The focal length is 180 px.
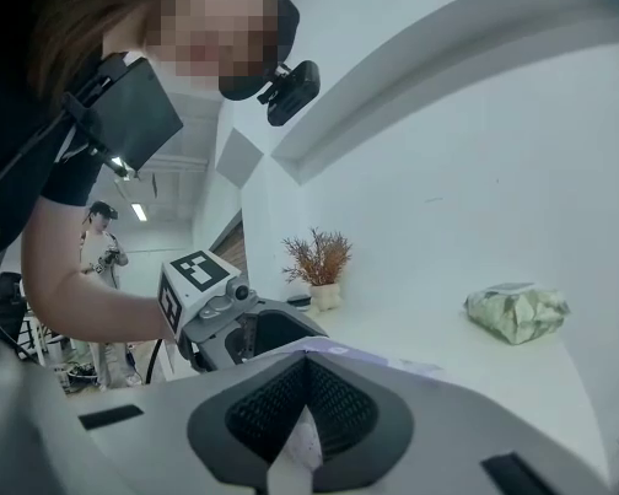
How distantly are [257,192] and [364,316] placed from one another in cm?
82.1

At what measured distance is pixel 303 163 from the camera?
94.2cm

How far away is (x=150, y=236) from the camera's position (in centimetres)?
421.5

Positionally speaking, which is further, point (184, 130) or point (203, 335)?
point (184, 130)

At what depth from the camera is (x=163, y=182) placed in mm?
3352

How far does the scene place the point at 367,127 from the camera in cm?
63.3

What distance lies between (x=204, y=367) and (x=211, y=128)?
3438 millimetres

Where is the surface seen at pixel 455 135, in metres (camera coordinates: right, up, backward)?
(0.406, 0.323, -0.409)

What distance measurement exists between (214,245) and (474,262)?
9.652 ft

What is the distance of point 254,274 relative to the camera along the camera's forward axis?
104.0 cm

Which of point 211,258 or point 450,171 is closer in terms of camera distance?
point 211,258

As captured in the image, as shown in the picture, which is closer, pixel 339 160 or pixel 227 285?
pixel 227 285

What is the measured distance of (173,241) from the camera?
15.042 feet

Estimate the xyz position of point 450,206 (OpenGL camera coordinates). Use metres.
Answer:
(0.380, 0.117, -0.435)

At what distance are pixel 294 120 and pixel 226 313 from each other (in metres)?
0.819

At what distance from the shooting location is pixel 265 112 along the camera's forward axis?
93.8 centimetres

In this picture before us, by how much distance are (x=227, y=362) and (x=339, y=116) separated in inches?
34.58

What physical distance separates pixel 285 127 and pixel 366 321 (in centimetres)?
85.3

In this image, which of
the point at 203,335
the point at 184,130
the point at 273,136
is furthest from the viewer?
the point at 184,130

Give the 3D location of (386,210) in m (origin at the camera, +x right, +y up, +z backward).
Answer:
(0.255, 0.125, -0.593)

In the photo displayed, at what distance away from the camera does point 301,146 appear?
0.876 m

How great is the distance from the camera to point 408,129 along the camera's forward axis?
515 mm

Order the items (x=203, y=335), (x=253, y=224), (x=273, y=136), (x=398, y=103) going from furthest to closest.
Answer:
(x=253, y=224), (x=273, y=136), (x=398, y=103), (x=203, y=335)
